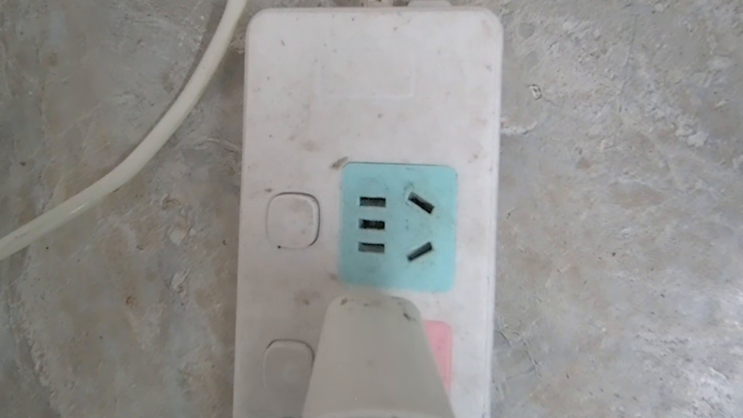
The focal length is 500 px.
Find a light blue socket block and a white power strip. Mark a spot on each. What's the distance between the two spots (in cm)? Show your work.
Light blue socket block: at (387, 193), depth ≈ 14.9 cm
White power strip: at (372, 86), depth ≈ 15.1 cm
Gap in the image plane ≈ 3.0 cm
Depth gap = 15.1 - 14.9 = 0.2 cm
Distance = sqrt(gap in the image plane^2 + depth gap^2) = sqrt(3.0^2 + 0.2^2) = 3.0 cm
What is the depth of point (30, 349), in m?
0.194
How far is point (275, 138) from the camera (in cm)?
15.6
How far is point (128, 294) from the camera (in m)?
0.189
